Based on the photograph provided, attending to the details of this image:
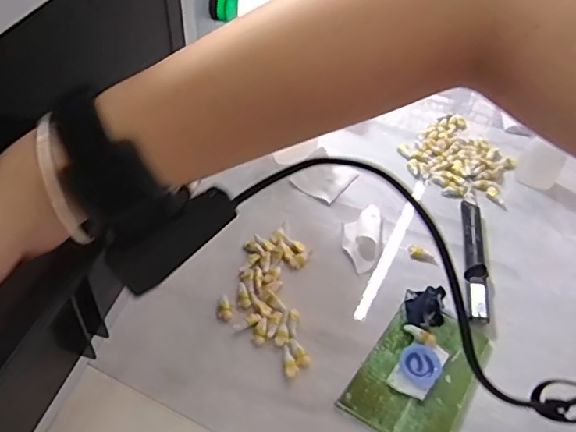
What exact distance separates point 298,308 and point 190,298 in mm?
79

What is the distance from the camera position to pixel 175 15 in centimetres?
36.0

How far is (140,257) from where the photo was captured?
0.271 metres

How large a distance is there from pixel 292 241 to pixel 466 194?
0.546 ft

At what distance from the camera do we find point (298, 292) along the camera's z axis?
39.2cm

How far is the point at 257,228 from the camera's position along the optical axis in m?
0.433

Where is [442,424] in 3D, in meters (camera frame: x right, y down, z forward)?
(0.096, 0.129, 0.328)

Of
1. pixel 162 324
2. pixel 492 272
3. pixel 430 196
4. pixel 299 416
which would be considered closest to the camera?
pixel 299 416

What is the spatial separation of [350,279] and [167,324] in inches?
5.49

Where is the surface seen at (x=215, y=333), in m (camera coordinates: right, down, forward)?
(-0.050, 0.082, 0.369)

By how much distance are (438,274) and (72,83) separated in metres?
0.320

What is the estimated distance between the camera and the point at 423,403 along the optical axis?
336mm

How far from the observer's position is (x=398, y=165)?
0.496 metres

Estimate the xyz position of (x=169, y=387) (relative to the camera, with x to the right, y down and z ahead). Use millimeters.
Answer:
(-76, 111, 341)

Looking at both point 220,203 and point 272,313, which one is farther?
point 272,313

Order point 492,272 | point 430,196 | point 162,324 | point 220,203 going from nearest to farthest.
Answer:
point 220,203, point 162,324, point 492,272, point 430,196

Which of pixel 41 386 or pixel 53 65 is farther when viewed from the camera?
pixel 53 65

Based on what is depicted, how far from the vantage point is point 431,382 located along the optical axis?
34.0cm

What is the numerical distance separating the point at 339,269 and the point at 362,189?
0.289ft

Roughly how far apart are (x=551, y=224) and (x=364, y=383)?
23.0cm

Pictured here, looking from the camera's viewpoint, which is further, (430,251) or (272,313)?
(430,251)

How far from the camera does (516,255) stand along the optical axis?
426 millimetres

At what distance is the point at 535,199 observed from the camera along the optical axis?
48.2cm
